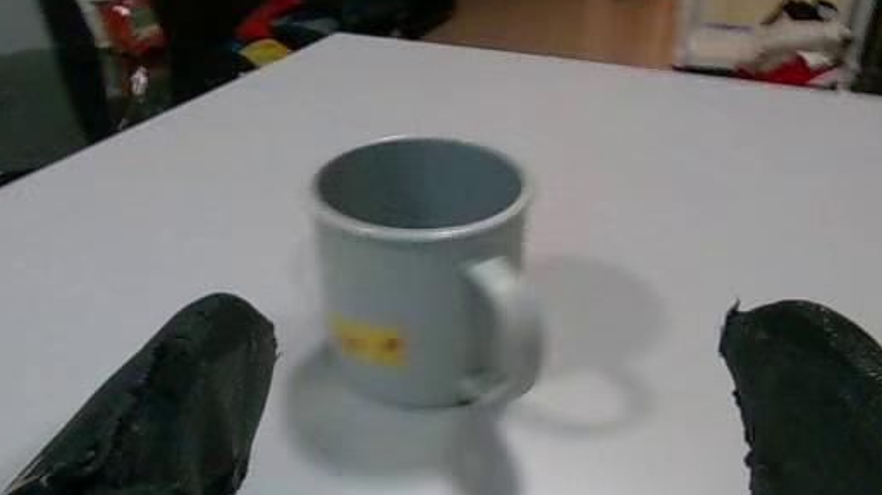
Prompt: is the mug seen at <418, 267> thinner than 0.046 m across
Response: no

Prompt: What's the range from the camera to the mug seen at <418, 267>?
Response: I'd estimate 22.2 cm.

